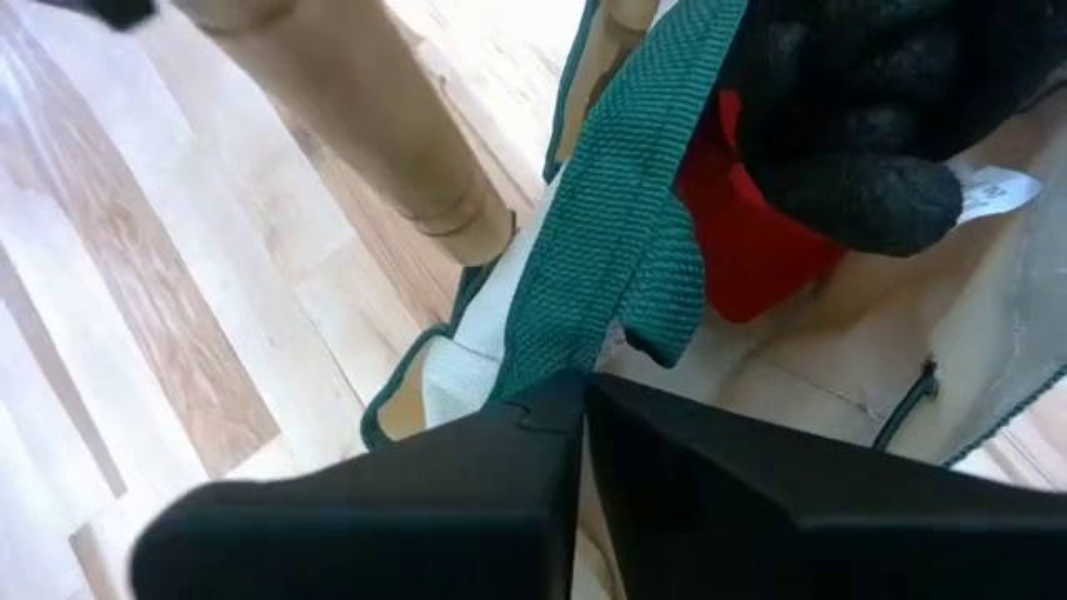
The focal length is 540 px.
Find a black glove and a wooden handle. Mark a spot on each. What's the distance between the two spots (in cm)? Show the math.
Black glove: at (879, 82), depth ≈ 10.7 cm
Wooden handle: at (320, 49), depth ≈ 5.6 cm
Gap across the image ≈ 9.3 cm
Depth gap = 10.7 - 5.6 = 5.1 cm
Distance = √(gap across the image² + depth gap²) = √(9.3² + 5.1²) = 10.6 cm
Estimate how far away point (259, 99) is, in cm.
28.4
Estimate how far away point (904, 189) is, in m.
0.100
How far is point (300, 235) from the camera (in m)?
0.271
